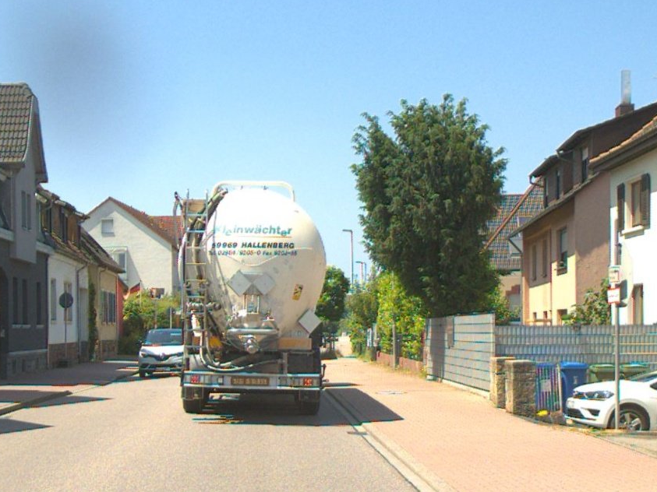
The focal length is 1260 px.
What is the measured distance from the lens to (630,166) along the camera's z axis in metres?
34.9

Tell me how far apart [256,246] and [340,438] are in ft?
12.3

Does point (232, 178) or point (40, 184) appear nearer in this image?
point (232, 178)

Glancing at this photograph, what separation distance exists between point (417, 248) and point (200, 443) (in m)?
18.5

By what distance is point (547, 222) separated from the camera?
161ft

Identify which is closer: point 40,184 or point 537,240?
point 40,184

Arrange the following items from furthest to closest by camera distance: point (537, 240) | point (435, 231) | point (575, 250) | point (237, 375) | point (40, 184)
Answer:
point (537, 240) → point (40, 184) → point (575, 250) → point (435, 231) → point (237, 375)

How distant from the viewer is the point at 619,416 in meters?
21.6

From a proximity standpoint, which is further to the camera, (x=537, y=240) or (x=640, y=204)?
(x=537, y=240)

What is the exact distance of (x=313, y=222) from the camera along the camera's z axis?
68.6 feet

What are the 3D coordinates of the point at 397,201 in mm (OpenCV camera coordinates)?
(1863, -1135, 33950)

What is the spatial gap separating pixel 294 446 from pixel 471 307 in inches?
729

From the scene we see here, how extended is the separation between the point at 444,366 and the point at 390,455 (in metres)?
18.9

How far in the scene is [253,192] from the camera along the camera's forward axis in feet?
68.3

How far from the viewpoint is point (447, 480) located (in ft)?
41.5

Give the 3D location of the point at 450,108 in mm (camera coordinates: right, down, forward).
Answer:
(3274, -3487, 34030)

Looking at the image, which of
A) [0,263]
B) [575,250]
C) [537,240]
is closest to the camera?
[0,263]

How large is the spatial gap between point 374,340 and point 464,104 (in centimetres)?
2465

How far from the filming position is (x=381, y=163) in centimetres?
3532

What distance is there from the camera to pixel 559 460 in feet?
47.0

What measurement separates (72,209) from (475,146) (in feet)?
85.6

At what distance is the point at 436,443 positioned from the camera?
16.9 metres

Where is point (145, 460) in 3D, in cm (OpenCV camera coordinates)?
(-213, 238, 1451)
